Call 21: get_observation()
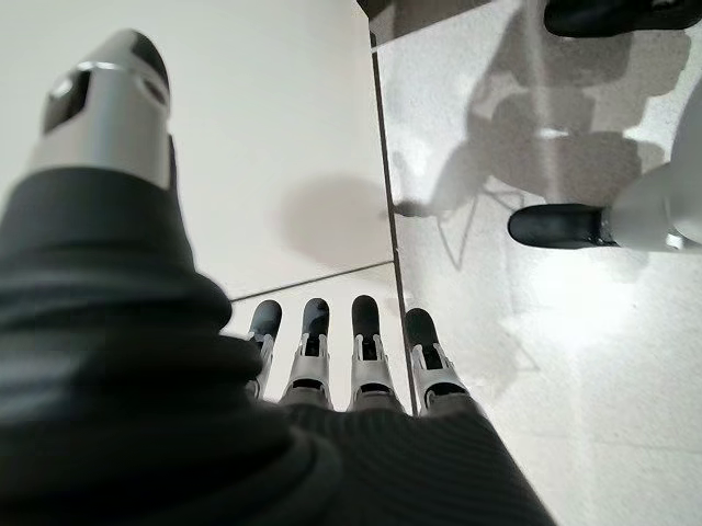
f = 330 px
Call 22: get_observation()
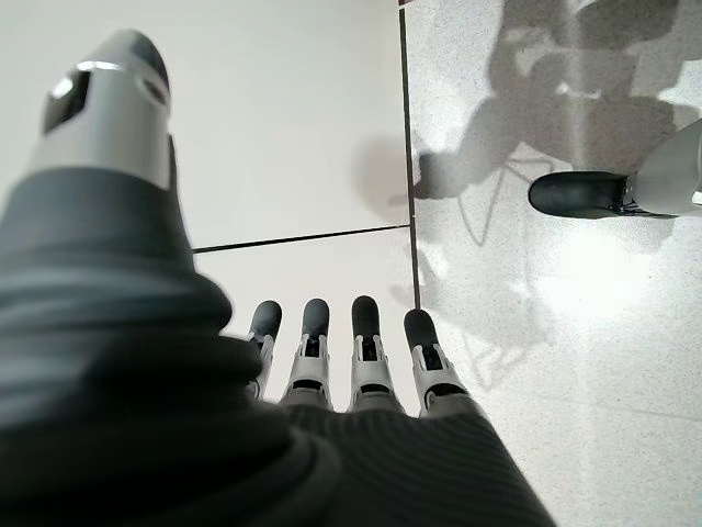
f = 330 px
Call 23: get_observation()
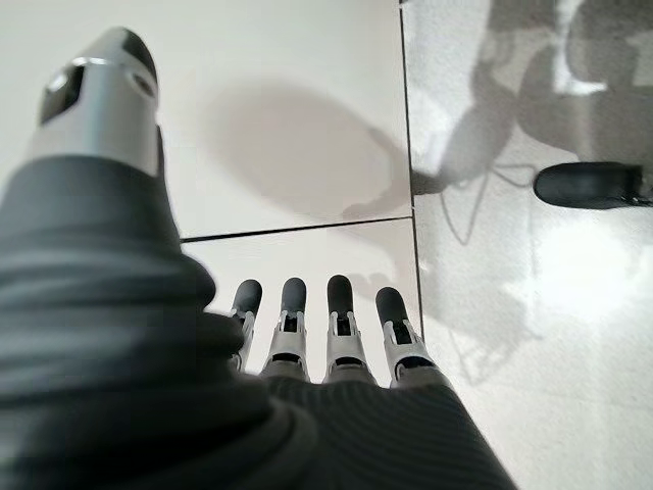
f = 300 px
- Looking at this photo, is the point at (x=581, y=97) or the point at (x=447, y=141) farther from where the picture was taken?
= point at (x=447, y=141)
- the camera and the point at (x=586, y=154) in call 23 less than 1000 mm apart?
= yes
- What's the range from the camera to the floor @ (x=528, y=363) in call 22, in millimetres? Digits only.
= 618
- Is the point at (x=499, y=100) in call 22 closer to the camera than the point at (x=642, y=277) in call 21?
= no
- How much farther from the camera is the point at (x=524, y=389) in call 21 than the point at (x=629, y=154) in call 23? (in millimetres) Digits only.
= 131
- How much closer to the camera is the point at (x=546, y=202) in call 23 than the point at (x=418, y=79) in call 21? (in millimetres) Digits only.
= 175
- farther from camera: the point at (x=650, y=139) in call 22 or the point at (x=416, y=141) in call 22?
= point at (x=416, y=141) in call 22
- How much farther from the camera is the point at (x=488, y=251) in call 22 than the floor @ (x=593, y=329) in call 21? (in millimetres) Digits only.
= 119
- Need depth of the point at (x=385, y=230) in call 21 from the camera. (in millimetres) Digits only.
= 636
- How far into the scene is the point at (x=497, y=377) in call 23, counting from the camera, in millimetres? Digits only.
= 601
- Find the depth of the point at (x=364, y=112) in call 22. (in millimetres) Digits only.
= 503
